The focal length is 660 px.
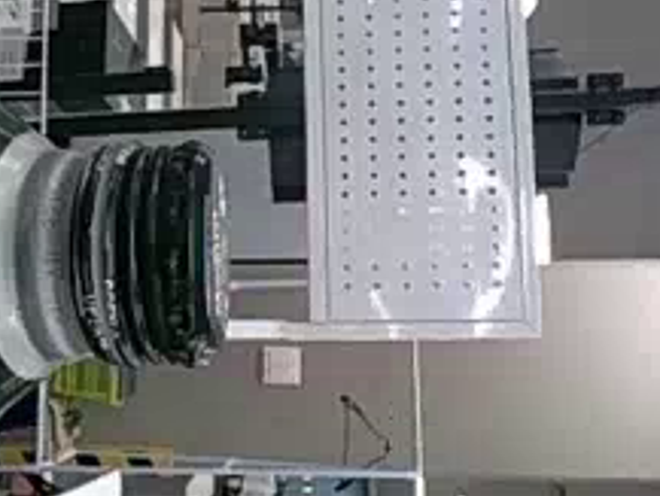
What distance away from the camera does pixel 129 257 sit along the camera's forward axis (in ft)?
0.321

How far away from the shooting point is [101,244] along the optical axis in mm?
97

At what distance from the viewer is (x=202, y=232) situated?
0.335ft

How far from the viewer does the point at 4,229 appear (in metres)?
0.092

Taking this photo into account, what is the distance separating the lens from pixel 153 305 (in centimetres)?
9.9

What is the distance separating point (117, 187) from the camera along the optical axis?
100mm

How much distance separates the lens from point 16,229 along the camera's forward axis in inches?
3.68

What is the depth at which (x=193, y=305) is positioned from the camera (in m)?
0.100

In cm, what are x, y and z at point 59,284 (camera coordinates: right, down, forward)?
(-4.1, 0.6, 9.6)

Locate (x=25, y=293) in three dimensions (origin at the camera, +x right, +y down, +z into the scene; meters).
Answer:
(-0.046, 0.007, 0.095)

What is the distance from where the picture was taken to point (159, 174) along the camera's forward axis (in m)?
0.102

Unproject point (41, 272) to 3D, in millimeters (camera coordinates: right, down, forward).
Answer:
(-44, 4, 94)
